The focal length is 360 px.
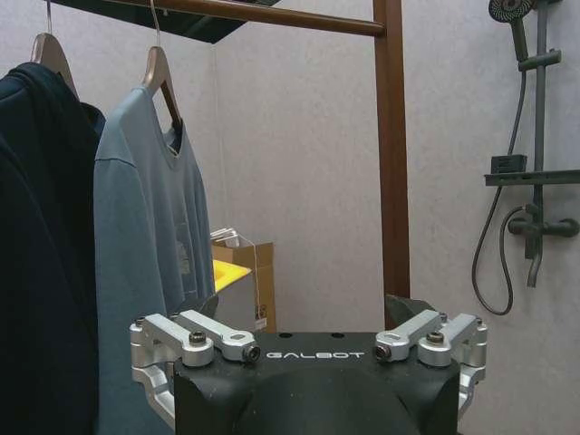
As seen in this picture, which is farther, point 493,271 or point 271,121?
point 271,121

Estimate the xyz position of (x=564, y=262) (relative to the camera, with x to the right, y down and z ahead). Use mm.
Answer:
(926, 143, 1178)

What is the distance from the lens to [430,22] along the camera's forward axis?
143.1 cm

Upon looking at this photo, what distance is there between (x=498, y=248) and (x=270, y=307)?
57.12 inches

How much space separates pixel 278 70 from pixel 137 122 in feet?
6.180

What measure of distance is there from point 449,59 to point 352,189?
2.329ft

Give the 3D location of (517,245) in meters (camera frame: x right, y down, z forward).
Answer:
(0.832, 0.092, 1.271)

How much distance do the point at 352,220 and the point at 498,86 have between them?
0.860m

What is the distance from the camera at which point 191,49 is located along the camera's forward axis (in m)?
2.550

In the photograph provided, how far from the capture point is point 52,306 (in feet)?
0.994

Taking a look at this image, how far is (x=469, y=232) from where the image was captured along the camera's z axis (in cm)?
139.8

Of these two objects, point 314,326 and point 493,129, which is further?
point 314,326

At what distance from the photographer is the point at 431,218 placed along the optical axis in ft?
4.955

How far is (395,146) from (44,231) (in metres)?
0.574

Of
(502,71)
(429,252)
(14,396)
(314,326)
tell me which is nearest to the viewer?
(14,396)

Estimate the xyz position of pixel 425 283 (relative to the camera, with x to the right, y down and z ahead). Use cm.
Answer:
(61.0, 28.1, 156.0)

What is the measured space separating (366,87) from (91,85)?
5.412 ft

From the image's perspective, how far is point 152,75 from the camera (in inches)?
19.08

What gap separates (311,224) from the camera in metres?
2.071

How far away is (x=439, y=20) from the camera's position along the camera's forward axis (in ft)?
4.599

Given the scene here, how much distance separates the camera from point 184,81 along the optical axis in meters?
2.524

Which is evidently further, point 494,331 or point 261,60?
point 261,60

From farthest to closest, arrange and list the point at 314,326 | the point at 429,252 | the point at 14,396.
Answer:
the point at 314,326, the point at 429,252, the point at 14,396
